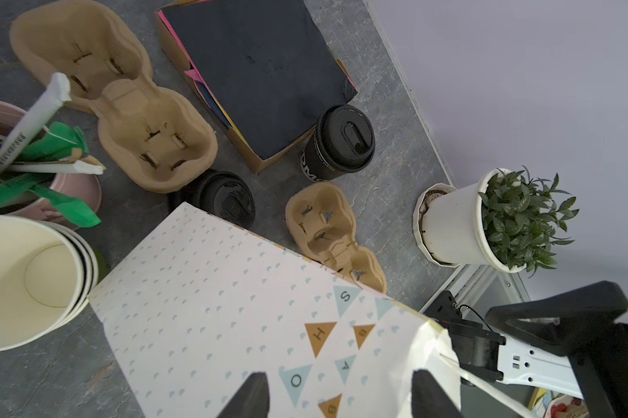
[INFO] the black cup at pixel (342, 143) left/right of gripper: right
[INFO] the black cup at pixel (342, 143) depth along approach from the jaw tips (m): 0.30
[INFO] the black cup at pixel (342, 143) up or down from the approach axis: up
